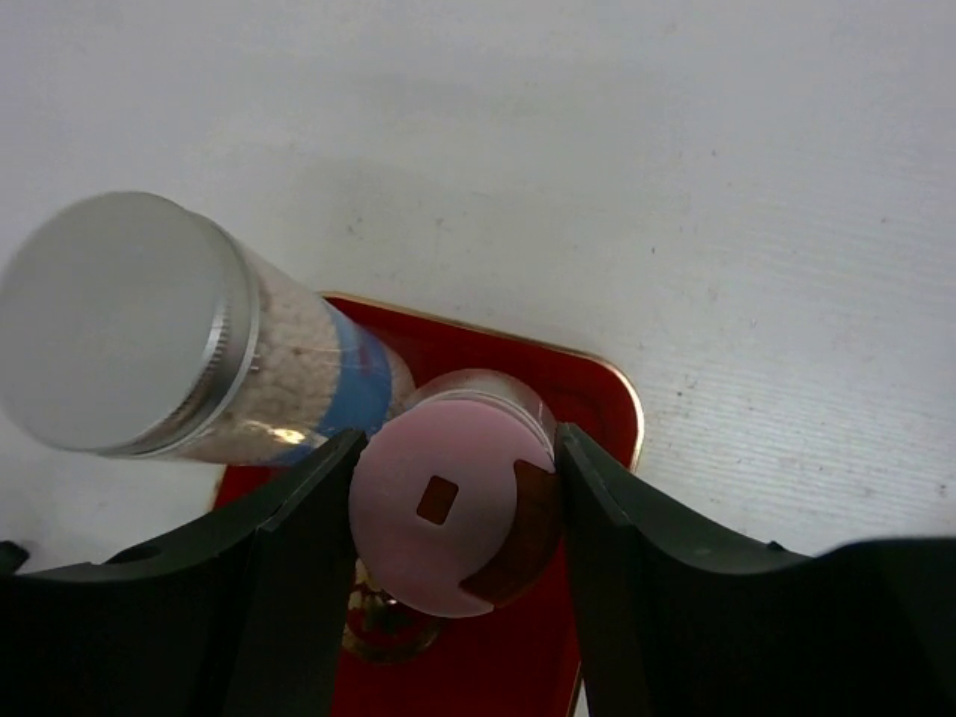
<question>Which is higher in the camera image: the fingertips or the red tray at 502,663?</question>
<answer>The fingertips</answer>
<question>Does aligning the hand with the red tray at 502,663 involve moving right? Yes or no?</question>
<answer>Yes</answer>
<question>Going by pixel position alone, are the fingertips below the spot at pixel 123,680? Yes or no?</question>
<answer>No</answer>
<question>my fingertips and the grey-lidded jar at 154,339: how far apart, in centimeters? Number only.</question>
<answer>7.3</answer>
